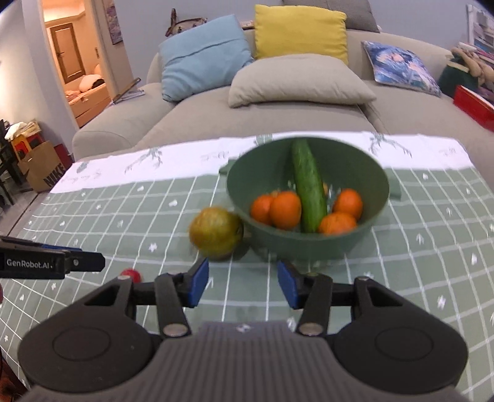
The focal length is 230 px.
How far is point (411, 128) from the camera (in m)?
0.50
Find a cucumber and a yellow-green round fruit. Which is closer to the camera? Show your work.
Cucumber: pixel (309, 186), depth ≈ 28.7 cm
Yellow-green round fruit: pixel (216, 233), depth ≈ 25.9 cm
Depths: 25.9 < 28.7
Closer: yellow-green round fruit
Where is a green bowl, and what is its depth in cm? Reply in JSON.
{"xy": [319, 245], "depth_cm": 21.2}
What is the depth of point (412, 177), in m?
0.35
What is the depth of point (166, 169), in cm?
48.9
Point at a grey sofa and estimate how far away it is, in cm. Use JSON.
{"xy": [278, 111], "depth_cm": 61.9}
